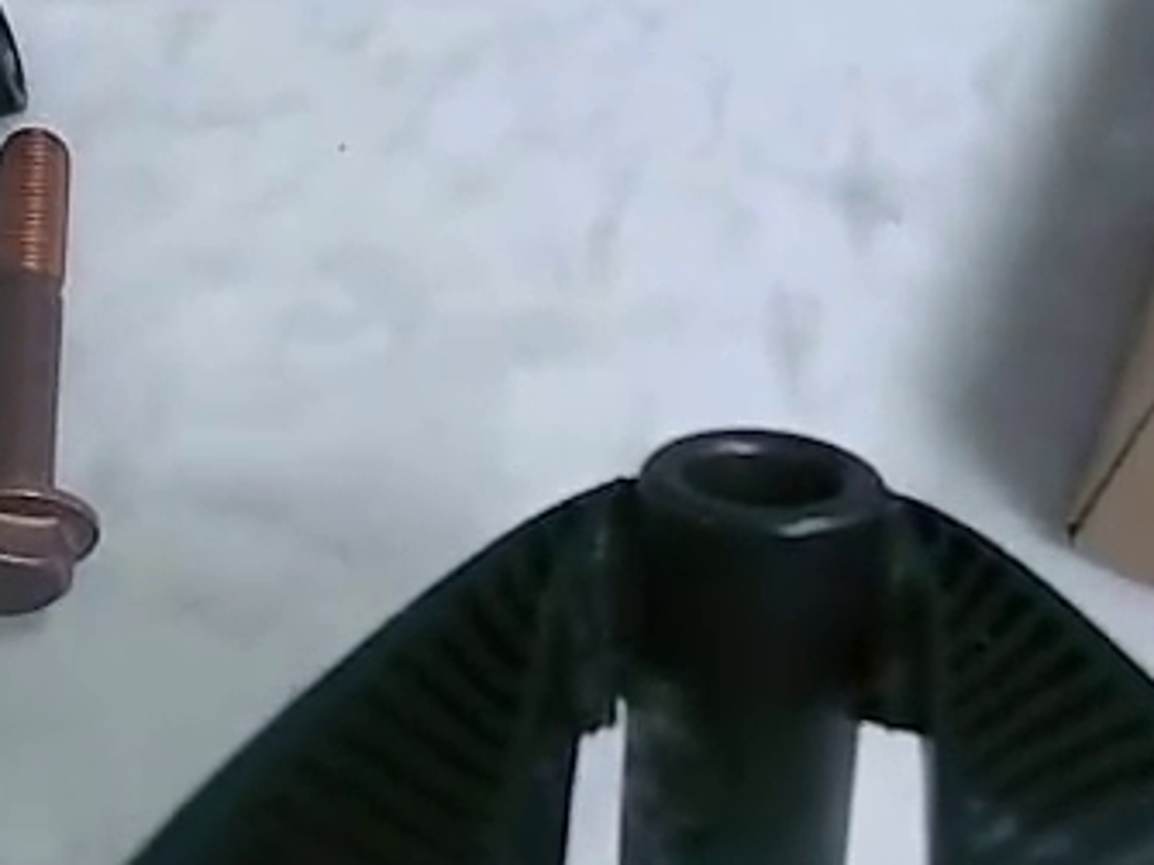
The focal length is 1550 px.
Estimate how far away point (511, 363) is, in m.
0.210
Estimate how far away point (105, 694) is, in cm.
18.1
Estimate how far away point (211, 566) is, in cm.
19.1
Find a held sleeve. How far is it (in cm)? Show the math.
Location: (742, 739)
Endpoints: (625, 681), (870, 689)
Apparent span = √((870 − 625)² + (689 − 681)²) = 245 px
True span ≈ 1.9 cm
Depth = focal length × true span / apparent span = 1550 × 1.9 / 245 = 12.0 cm
